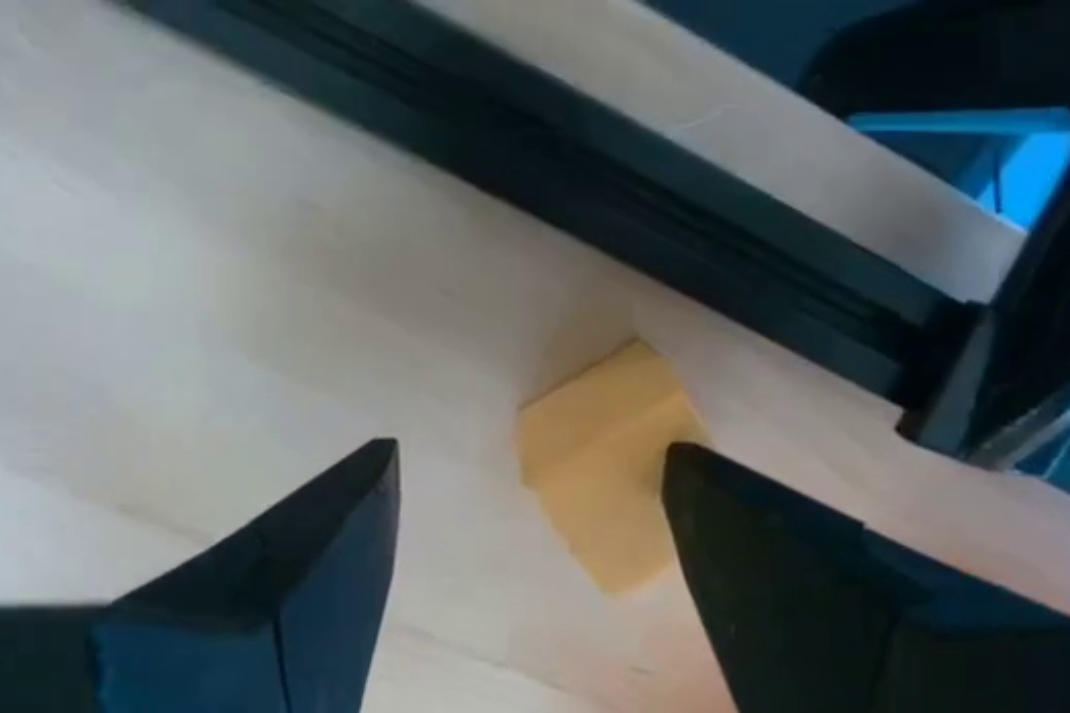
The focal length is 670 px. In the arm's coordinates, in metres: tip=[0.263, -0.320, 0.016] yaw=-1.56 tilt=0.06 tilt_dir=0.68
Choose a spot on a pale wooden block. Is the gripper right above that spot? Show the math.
Pale wooden block: pixel (609, 487)
Going straight down, the gripper lands at: (541, 479)
Error right in the picture ~ 0.011 m
Error up in the picture ~ -0.001 m
Picture right, in the arm's axes = (cos(yaw), sin(yaw)) = (cos(-1.56), sin(-1.56)) = (0.011, -1.000)
Picture up, in the arm's axes = (-sin(yaw), cos(yaw)) = (1.000, 0.011)
Move = error right * picture right + error up * picture up = 0.011 * (0.011, -1.000) + (-0.001) * (1.000, 0.011) = (-0.001, -0.011) m
Goal = tip + move = (0.263, -0.320) + (-0.001, -0.011) = (0.262, -0.331) m
Distance to move = sqrt((-0.001)**2 + (-0.011)**2) = 0.011 m
Lined up (within 0.02 m)? 0.011 < 0.02, so yes
